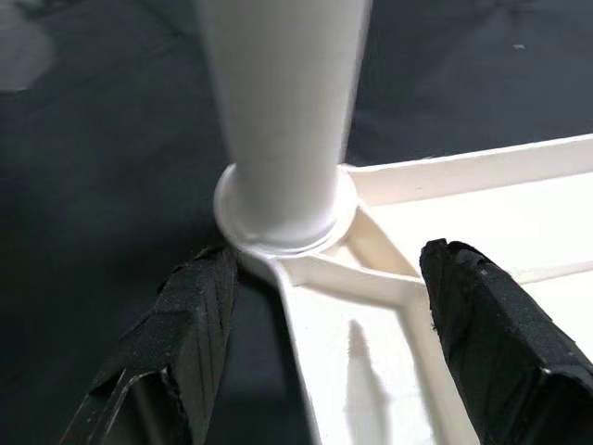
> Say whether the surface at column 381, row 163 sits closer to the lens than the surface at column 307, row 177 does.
No
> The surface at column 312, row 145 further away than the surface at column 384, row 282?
No
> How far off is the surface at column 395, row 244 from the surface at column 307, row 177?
A straight line from the surface at column 307, row 177 to the surface at column 395, row 244 would be 58 millimetres long.
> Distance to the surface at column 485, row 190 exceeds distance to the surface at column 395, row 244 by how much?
Relative to the surface at column 395, row 244, the surface at column 485, row 190 is further back by 37 millimetres.
